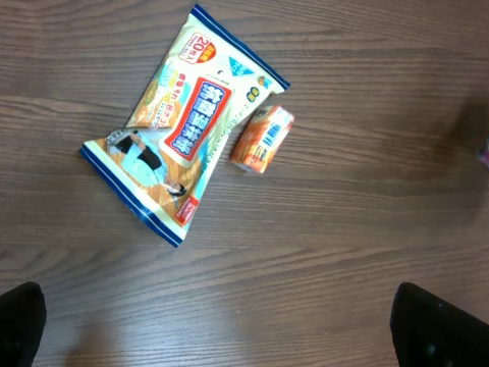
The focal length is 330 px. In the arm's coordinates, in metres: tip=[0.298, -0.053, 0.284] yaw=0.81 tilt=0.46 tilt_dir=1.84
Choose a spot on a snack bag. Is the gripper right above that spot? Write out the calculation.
Snack bag: pixel (214, 81)
Spot straight below the gripper: (149, 203)
Error right in the picture ≈ 0.070 m
Error up in the picture ≈ 0.128 m
Picture right, in the arm's axes = (cos(yaw), sin(yaw)) = (cos(0.81), sin(0.81)) = (0.689, 0.724)
Picture up, in the arm's axes = (-sin(yaw), cos(yaw)) = (-0.724, 0.689)
Move = error right × picture right + error up × picture up = 0.070 × (0.689, 0.724) + 0.128 × (-0.724, 0.689) = (-0.044, 0.139) m
New position = tip + move = (0.298, -0.053) + (-0.044, 0.139) = (0.254, 0.086) m
Distance to move = √((-0.044)² + 0.139²) = 0.146 m
Lined up (within 0.02 m)? 0.146 ≥ 0.02, so no
